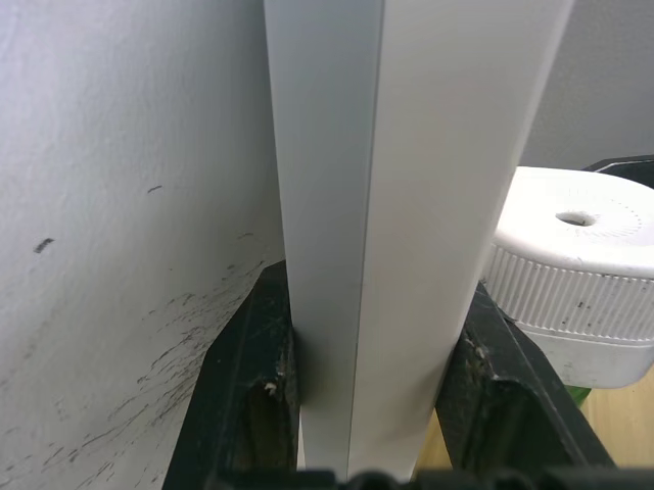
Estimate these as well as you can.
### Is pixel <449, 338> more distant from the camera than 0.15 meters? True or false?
false

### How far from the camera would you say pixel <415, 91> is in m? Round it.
Depth: 0.05 meters.

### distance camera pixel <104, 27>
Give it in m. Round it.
Estimated at 0.06 meters.

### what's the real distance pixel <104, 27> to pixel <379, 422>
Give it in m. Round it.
About 0.08 meters apart.

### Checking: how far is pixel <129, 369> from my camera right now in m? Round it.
0.09 meters, roughly.

